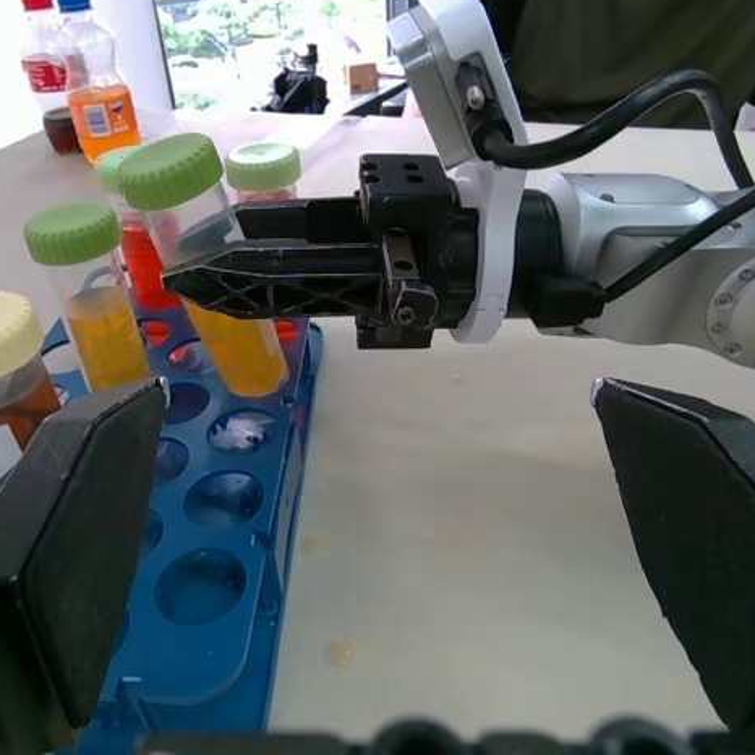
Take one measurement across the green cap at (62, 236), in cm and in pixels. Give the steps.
True size ≈ 3.4 cm
Edge pixels: (26, 242), (118, 227)
Size in pixels = sqrt((118 - 26)^2 + (242 - 227)^2) = 93 px
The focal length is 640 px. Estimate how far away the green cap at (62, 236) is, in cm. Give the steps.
Distance from the camera = focal length * true size / size in pixels = 640 * 3.4 / 93 = 23.4 cm
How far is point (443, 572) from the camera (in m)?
0.247
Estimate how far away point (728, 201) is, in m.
0.220
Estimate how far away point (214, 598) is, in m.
0.204
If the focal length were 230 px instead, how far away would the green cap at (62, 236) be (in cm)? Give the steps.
Distance from the camera = focal length * true size / size in pixels = 230 * 3.4 / 93 = 8.4 cm
